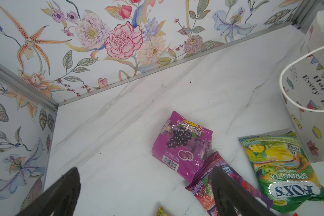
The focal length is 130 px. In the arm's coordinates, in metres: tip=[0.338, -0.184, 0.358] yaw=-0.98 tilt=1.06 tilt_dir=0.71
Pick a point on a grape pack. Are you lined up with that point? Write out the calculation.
Grape pack: pixel (181, 145)
Spot straight below the gripper: (171, 188)
Gap right in the image ≈ 0.042 m
Gap up in the image ≈ 0.093 m
Image right, in the arm's axes = (cos(yaw), sin(yaw)) = (cos(-0.98), sin(-0.98)) = (0.557, -0.830)
Image up, in the arm's axes = (-sin(yaw), cos(yaw)) = (0.830, 0.557)
Move = gap right · image right + gap up · image up = 0.042 · (0.557, -0.830) + 0.093 · (0.830, 0.557) = (0.101, 0.017) m
Goal = tip + move = (0.338, -0.184) + (0.101, 0.017) = (0.439, -0.167) m
Distance to move = √(0.101² + 0.017²) = 0.102 m
Lined up (within 0.02 m)? 0.102 ≥ 0.02, so no
